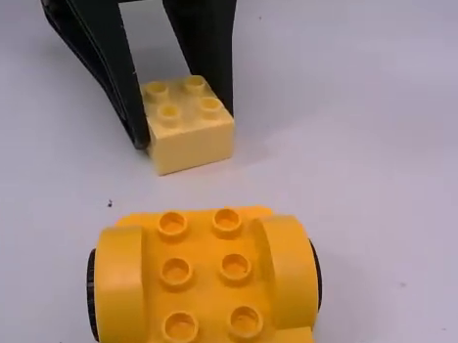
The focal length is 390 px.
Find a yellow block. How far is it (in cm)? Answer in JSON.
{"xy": [190, 123], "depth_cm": 14.6}
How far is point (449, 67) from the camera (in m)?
0.222
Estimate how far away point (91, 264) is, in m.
0.100
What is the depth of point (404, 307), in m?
0.126
